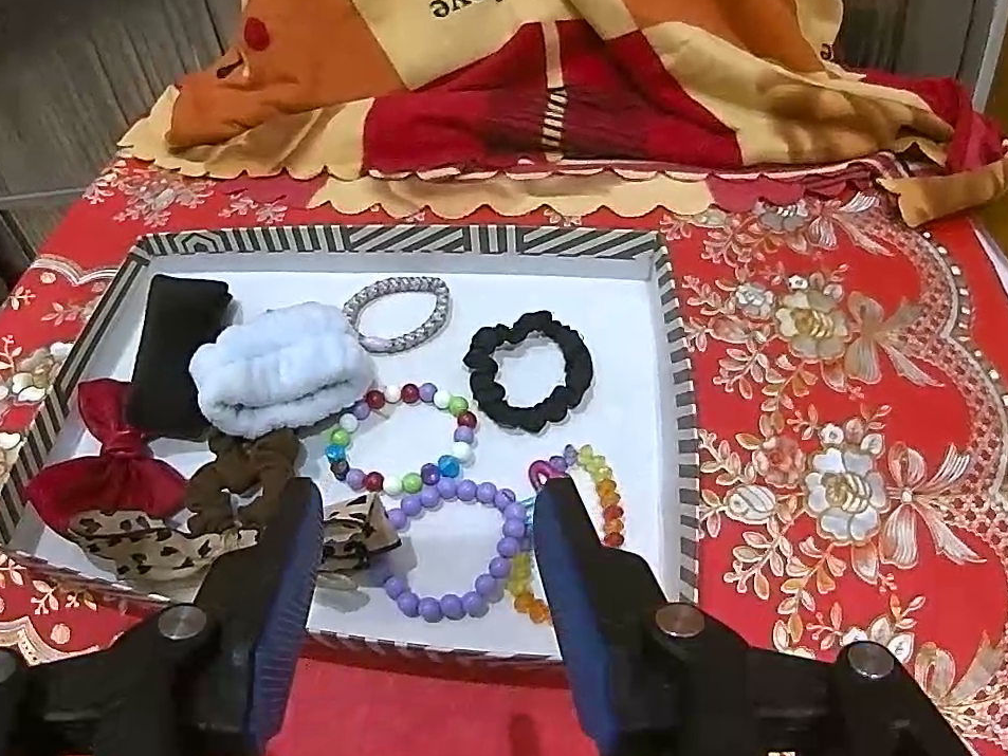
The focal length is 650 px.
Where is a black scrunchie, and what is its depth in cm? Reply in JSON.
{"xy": [537, 324], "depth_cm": 33.9}
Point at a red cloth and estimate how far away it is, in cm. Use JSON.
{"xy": [126, 477], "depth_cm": 30.2}
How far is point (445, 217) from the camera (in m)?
0.427
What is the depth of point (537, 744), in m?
0.216
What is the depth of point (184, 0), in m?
0.699
